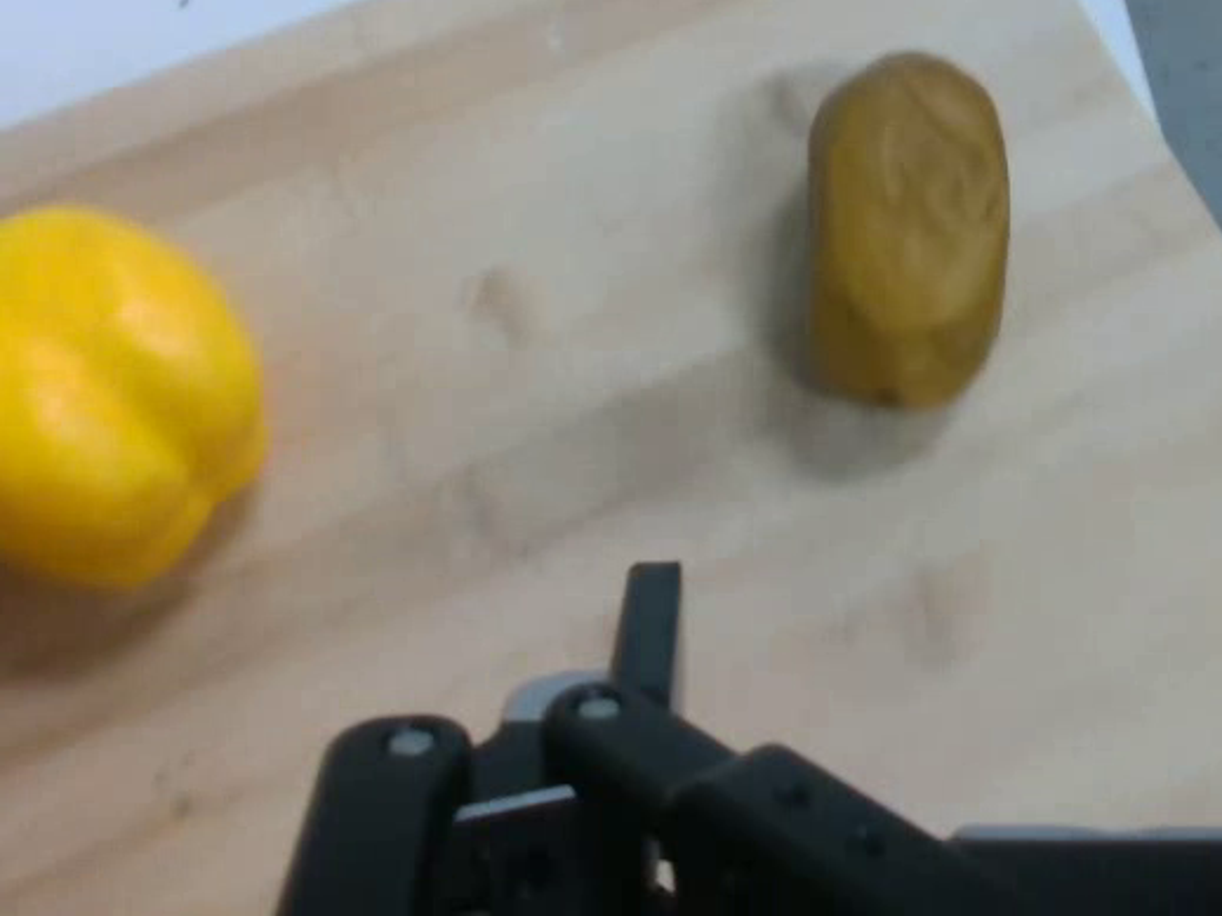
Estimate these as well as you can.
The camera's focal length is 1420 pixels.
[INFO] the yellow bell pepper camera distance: 294 millimetres.
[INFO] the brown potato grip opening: 46 millimetres.
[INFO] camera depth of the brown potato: 327 millimetres.
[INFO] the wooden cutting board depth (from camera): 370 millimetres.
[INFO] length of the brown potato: 89 millimetres.
